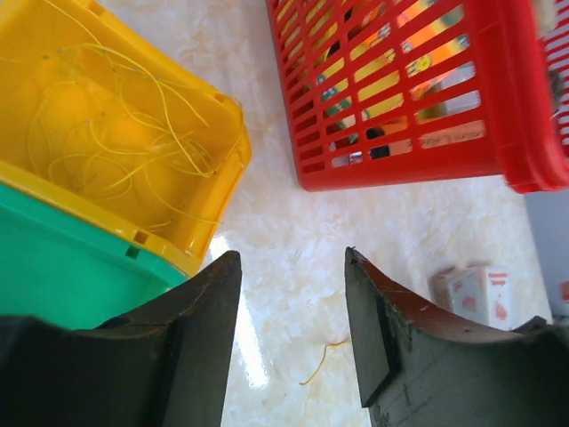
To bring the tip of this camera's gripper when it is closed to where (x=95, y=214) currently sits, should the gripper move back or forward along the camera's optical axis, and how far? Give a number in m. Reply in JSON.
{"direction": "forward", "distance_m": 0.046}

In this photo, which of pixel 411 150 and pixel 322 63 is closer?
pixel 411 150

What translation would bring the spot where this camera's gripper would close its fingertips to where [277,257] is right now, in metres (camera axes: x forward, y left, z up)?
(0.201, 0.012, -0.024)

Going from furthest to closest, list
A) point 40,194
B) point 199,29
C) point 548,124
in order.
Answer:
point 199,29
point 40,194
point 548,124

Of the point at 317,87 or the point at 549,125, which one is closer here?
the point at 549,125

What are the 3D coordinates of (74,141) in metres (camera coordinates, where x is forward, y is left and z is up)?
(0.259, 0.162, 0.054)

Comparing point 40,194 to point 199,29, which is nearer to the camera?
point 40,194

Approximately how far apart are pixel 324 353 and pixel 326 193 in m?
0.173

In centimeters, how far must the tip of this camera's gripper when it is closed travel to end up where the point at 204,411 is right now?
7.2

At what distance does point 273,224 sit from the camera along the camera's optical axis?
1.149 ft

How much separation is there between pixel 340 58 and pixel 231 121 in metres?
0.102

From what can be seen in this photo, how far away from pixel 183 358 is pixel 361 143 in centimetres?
22.9

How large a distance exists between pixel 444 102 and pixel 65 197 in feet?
0.734

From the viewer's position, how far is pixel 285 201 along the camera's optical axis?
0.362m

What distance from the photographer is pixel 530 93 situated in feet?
0.507

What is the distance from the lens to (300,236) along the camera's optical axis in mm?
367

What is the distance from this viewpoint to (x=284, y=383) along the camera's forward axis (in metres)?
0.339

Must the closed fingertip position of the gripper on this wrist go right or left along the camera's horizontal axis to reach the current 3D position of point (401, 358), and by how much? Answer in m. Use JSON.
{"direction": "right", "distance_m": 0.022}

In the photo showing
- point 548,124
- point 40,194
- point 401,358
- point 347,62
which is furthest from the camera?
point 347,62

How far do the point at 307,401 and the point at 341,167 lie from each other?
238 millimetres

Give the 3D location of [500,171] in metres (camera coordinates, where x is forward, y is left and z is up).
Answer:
(0.180, -0.111, 0.022)

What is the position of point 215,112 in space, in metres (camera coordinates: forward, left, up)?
(0.257, 0.054, 0.075)

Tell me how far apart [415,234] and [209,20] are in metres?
0.356

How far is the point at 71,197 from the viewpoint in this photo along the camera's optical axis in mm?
190

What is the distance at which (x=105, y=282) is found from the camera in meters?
0.257

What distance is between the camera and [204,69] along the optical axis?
1.074 ft

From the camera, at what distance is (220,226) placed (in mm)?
320
